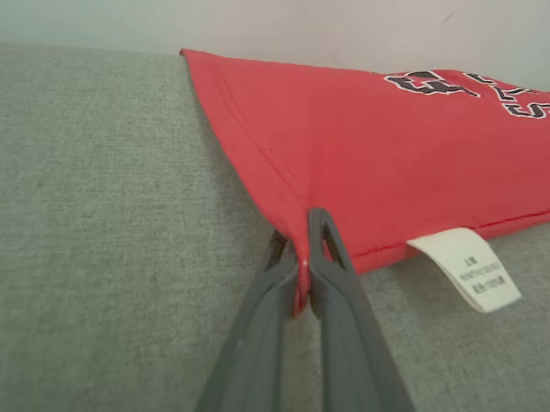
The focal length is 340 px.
Q: What's farther from the viewpoint: pixel (262,36) or pixel (16,112)?
A: Pixel (262,36)
Q: the depth at pixel (533,21)?
A: 13.9 in
Q: Need to know the nearer one: pixel (189,234) or pixel (485,2).
A: Pixel (189,234)
Q: How much distance separates the camera from pixel (105,299)?
A: 3.7 in
Q: Give me the direct distance from pixel (105,299) to pixel (16,112).
A: 3.6 in
Q: Guess how far pixel (490,353) is from the lens.
A: 4.1 in
